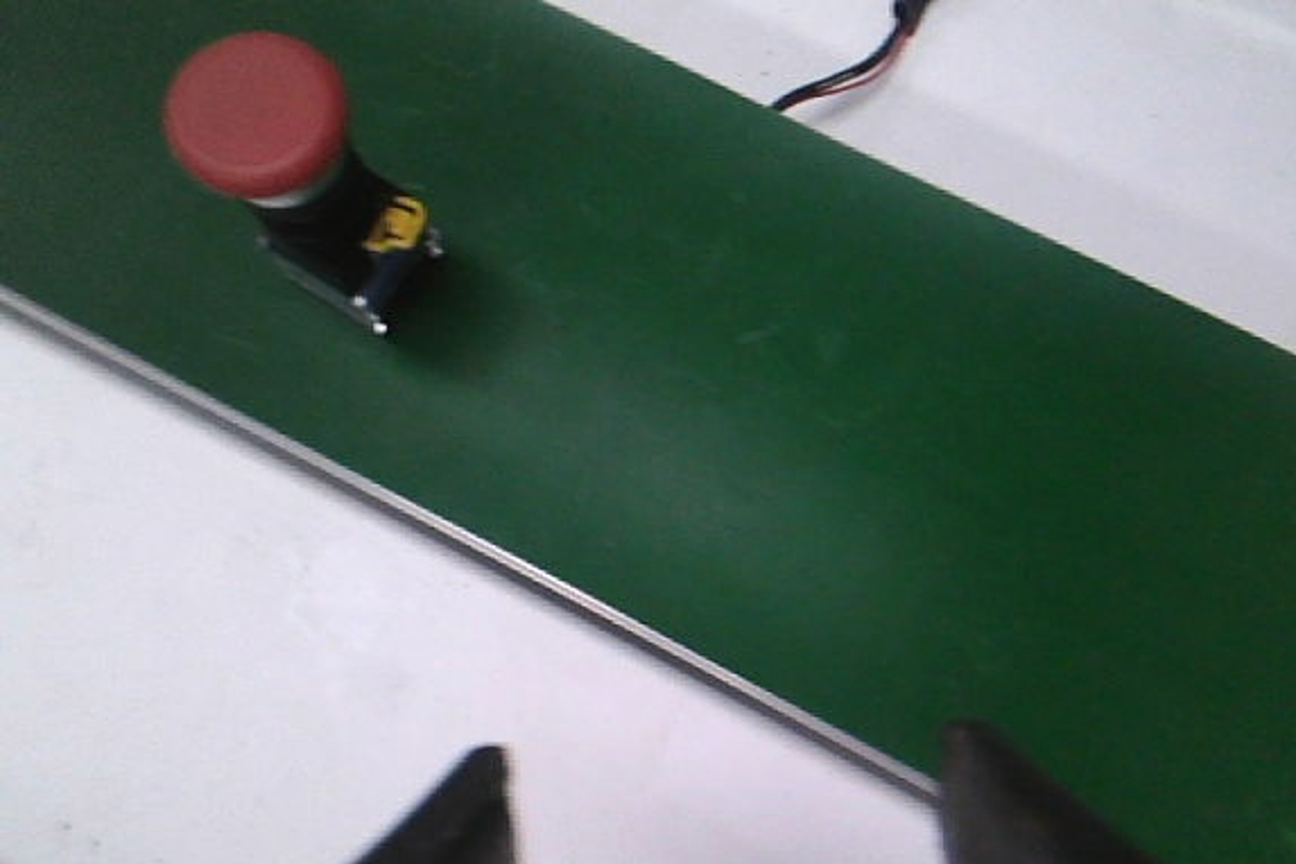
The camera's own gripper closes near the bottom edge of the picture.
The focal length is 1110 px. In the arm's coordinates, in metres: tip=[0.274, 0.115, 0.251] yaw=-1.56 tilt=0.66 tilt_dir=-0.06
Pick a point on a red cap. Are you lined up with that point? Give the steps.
Red cap: at (258, 100)
Spot straight below the gripper: (704, 850)
Gap right in the picture: about -0.093 m
Gap up in the picture: about 0.153 m
Picture right, in the arm's axes = (cos(yaw), sin(yaw)) = (cos(-1.56), sin(-1.56)) = (0.011, -1.000)
Picture up, in the arm's axes = (-sin(yaw), cos(yaw)) = (1.000, 0.011)
Move = gap right * picture right + gap up * picture up = -0.093 * (0.011, -1.000) + 0.153 * (1.000, 0.011) = (0.152, 0.095) m
Target = tip + move = (0.274, 0.115) + (0.152, 0.095) = (0.426, 0.210) m
Distance to move = sqrt(0.152^2 + 0.095^2) = 0.179 m
Lined up (within 0.02 m)? 0.179 >= 0.02, so no
